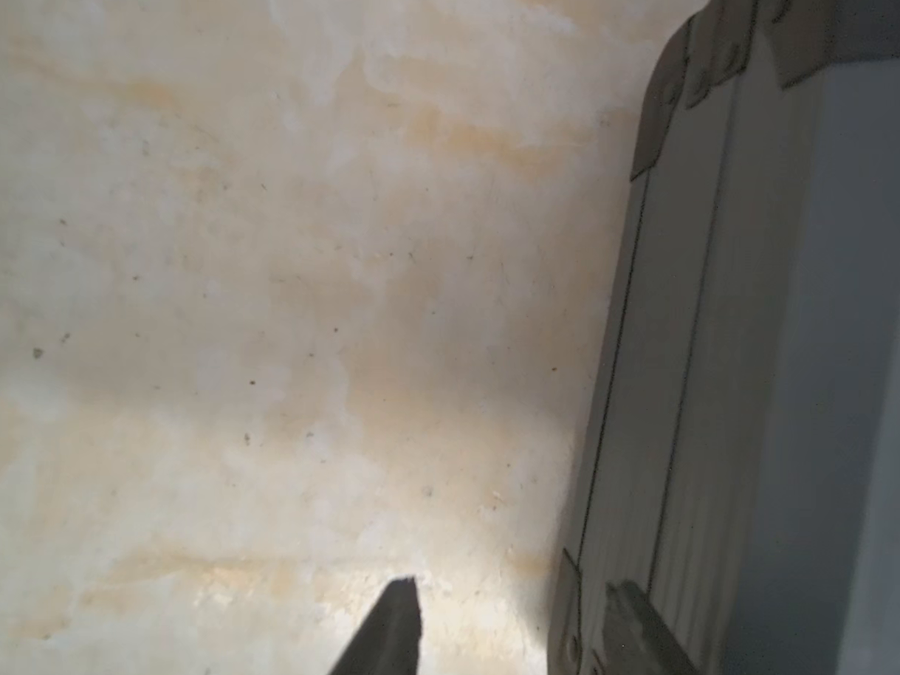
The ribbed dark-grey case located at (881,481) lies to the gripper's right.
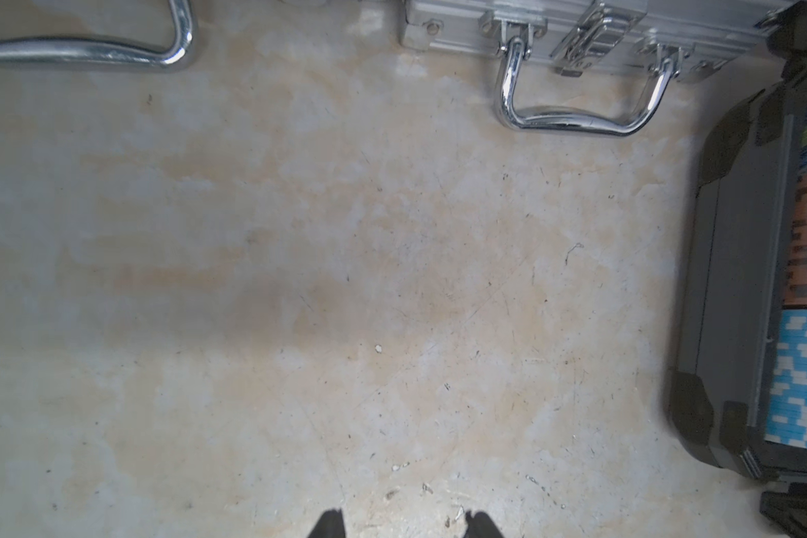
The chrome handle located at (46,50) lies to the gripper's left.
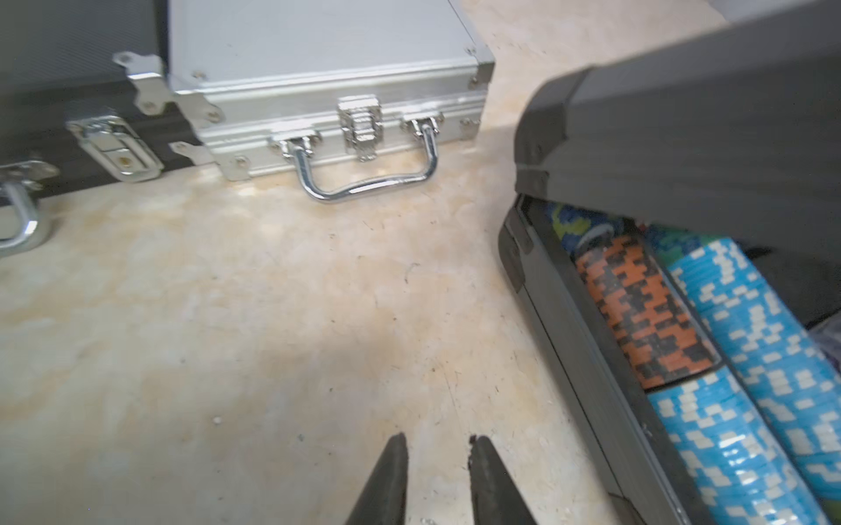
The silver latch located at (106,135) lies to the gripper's left.
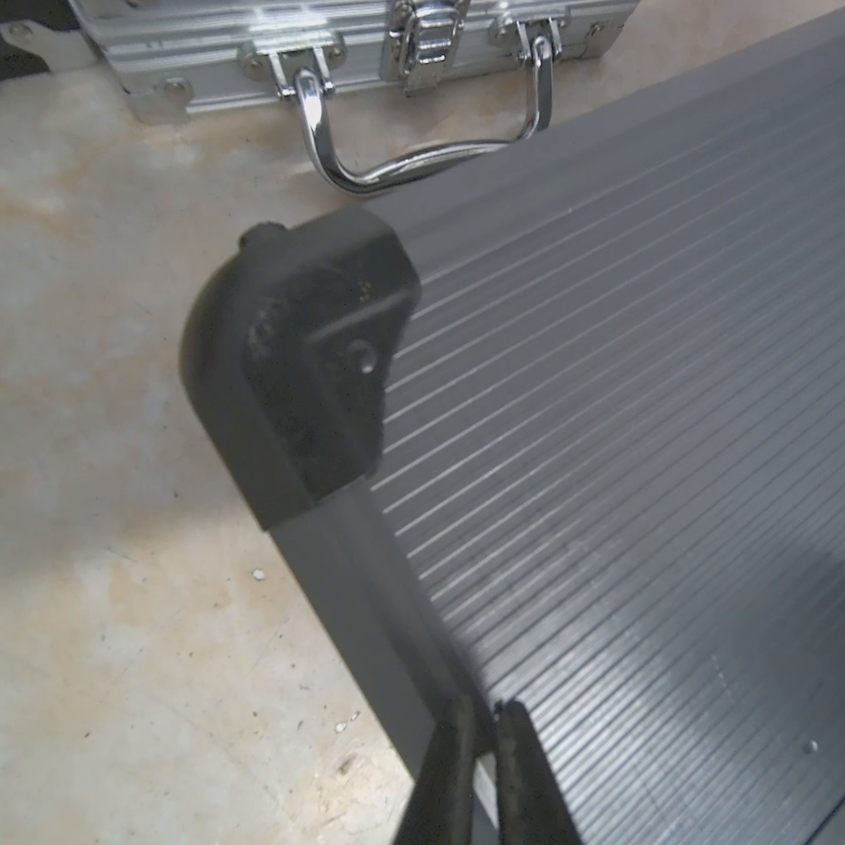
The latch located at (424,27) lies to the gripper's left.
